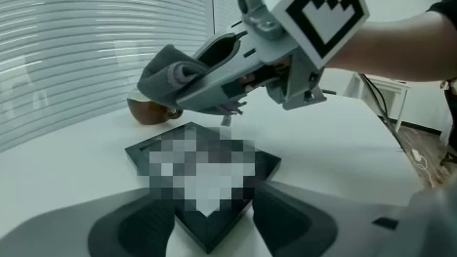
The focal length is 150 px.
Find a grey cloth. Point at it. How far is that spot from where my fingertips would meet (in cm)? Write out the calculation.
Where the fingertips would meet: at (218, 175), depth ≈ 11.0 cm
Grey cloth: at (170, 70), depth ≈ 12.3 cm
Forward = object depth − fingertip depth = 12.3 − 11.0 = 1.3 cm
Right of the fingertips ≈ -4.1 cm
Down from the fingertips ≈ -8.6 cm
Distance = √(forward² + right² + down²) = √(1.3² + (-4.1)² + (-8.6)²) = 9.6 cm
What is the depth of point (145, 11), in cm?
39.3
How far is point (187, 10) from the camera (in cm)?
50.9
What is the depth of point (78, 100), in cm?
31.1
